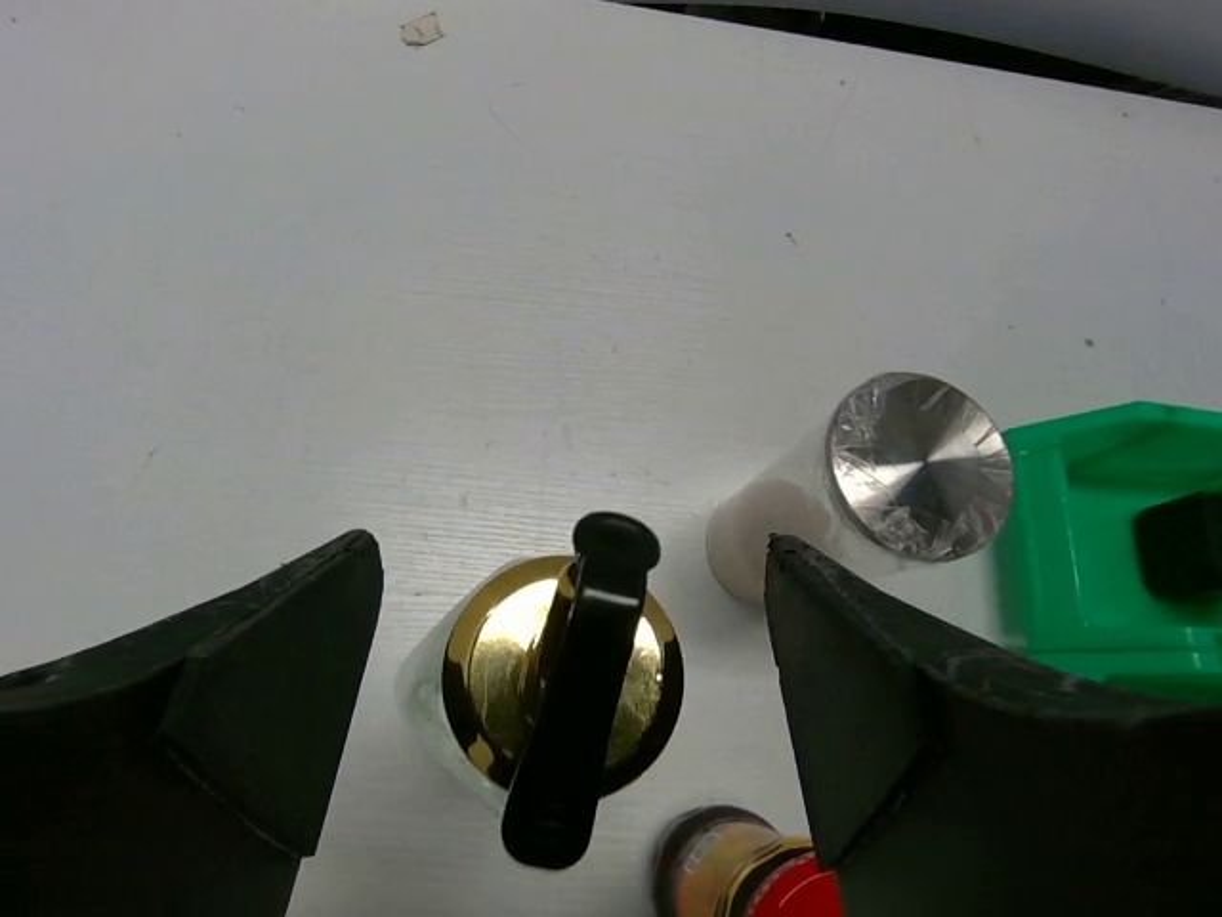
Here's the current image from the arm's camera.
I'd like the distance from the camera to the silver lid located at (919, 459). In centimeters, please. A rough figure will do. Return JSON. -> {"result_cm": 26}
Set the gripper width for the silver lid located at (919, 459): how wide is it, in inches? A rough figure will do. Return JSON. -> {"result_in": 3}
